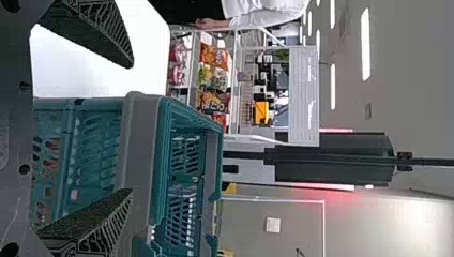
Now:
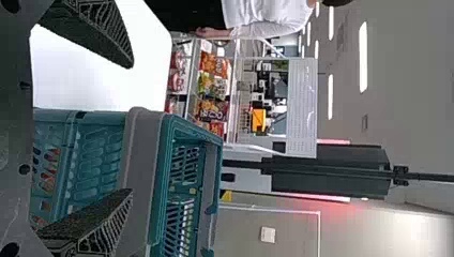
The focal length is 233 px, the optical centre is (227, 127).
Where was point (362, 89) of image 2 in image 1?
[365, 77]
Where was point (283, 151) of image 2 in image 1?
[285, 141]
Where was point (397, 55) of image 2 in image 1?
[400, 41]
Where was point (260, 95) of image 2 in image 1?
[262, 88]
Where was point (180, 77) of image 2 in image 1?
[180, 71]
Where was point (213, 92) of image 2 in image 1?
[214, 84]
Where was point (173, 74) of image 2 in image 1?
[174, 67]
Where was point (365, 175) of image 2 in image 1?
[369, 162]
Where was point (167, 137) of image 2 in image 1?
[165, 120]
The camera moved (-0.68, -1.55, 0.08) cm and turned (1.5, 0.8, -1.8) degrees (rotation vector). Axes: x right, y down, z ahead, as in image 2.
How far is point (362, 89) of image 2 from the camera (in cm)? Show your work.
In image 1: (365, 77)
Lens distortion: small
With the camera's turn undone = (365, 77) rotated by (-1.5, -0.8, 1.8) degrees = (361, 88)
Shift in x = 361 − 362 = -1 px, too small to triangulate
Depth ≈ 398.3 cm
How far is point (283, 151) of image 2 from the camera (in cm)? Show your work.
In image 1: (285, 141)
Lens distortion: small
With the camera's turn undone = (285, 141) rotated by (-1.5, -0.8, 1.8) degrees = (281, 149)
Shift in x = 281 − 283 = -2 px, too small to triangulate
Depth ≈ 156.9 cm
